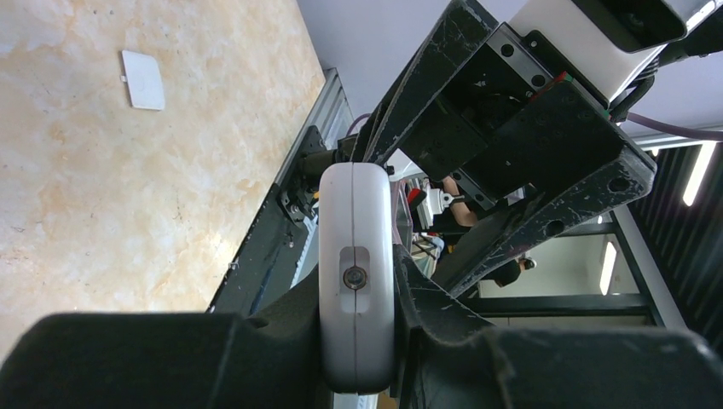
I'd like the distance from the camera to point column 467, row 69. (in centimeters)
18.1 centimeters from the camera.
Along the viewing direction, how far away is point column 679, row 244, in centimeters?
353.9 centimeters from the camera.
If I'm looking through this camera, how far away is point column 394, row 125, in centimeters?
About 17.6 centimeters.
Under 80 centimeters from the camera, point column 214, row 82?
Yes.
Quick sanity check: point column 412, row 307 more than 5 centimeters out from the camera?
Yes.
